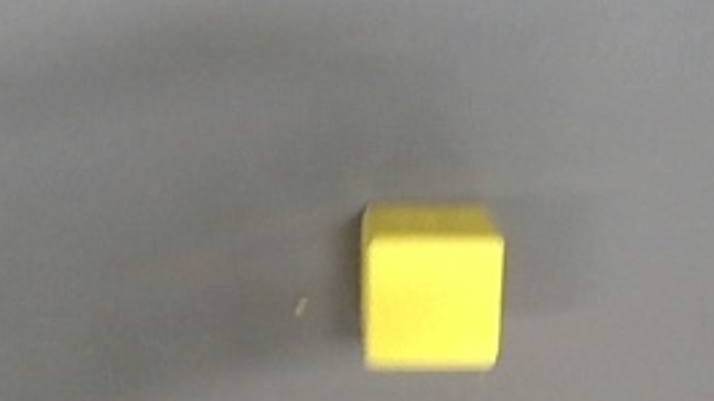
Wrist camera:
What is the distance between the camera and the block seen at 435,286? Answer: 38.9 cm, roughly.
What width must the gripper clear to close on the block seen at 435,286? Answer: The block seen at 435,286: about 5.4 cm.
